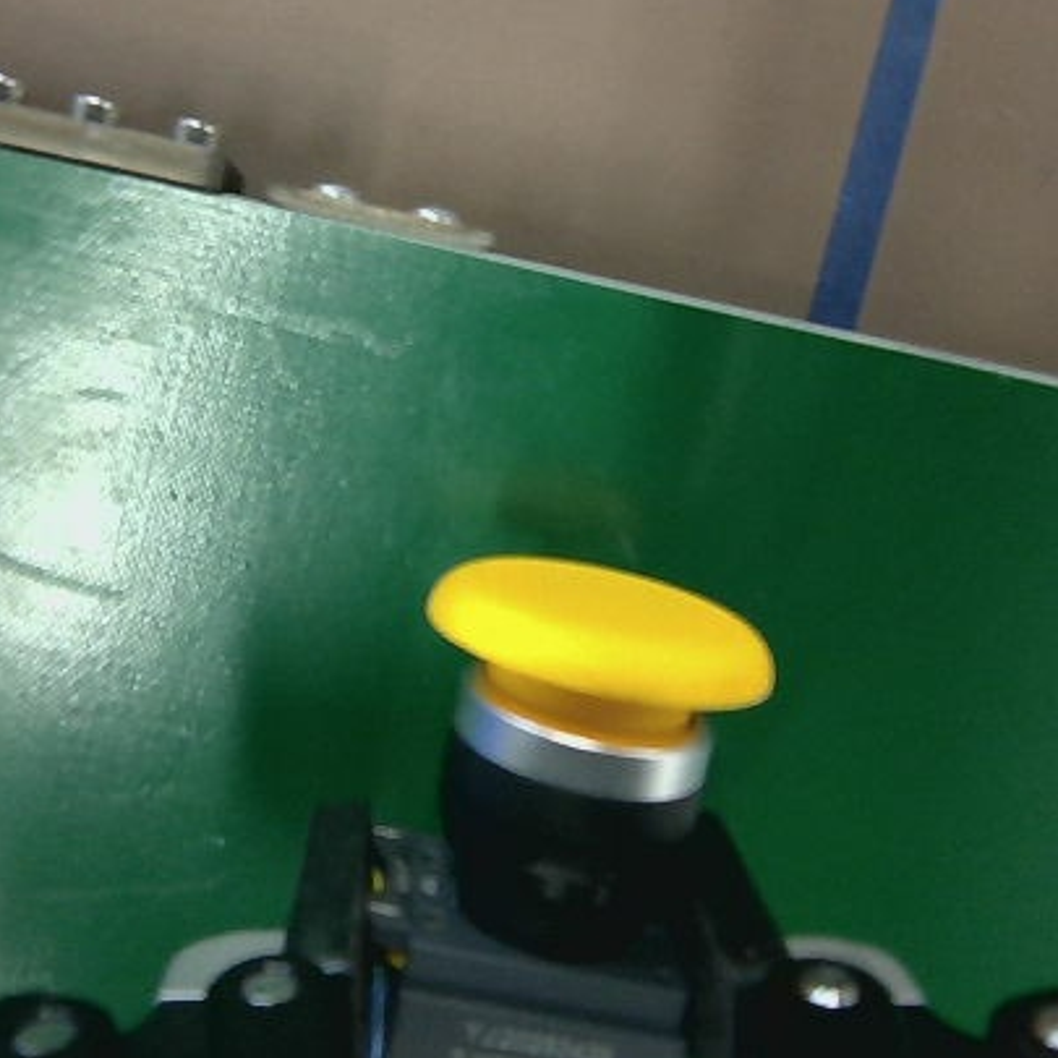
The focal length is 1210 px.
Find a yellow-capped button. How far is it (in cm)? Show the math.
Location: (594, 649)
Endpoints: (428, 613), (769, 692)
Size in pixels = sqrt((769 - 428)^2 + (692 - 613)^2) = 350 px
Real size ≈ 4.1 cm
Distance = focal length * real size / size in pixels = 1210 * 4.1 / 350 = 14.2 cm
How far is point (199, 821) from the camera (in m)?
0.178
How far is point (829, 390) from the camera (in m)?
0.176
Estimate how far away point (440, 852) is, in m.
0.144
